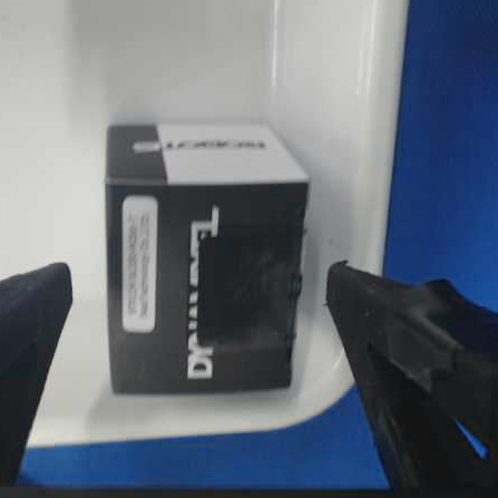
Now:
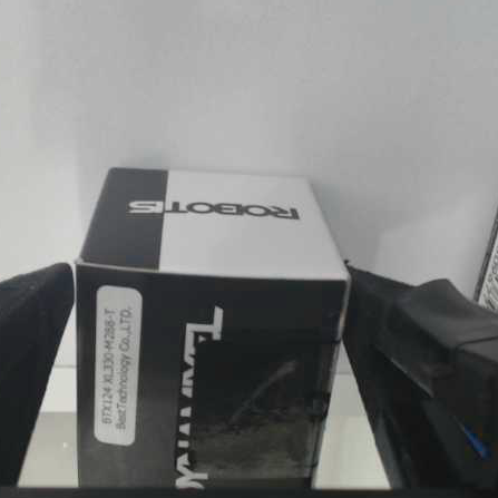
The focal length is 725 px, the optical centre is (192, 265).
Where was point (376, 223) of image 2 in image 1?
out of view
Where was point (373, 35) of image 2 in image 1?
out of view
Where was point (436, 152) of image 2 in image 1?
out of view
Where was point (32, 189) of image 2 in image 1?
out of view
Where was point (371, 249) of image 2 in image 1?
out of view
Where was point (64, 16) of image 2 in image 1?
out of view
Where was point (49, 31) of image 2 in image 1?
out of view
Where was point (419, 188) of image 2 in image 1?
out of view
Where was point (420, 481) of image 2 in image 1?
on the gripper
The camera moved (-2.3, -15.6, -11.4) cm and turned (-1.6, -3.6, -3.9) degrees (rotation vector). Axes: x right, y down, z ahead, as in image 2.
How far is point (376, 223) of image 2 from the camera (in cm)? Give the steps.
Same point in image 1: out of view, so can't triangulate
Depth ≈ 17.5 cm
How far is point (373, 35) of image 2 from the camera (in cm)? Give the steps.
Same point in image 1: out of view, so can't triangulate
Depth ≈ 15.4 cm
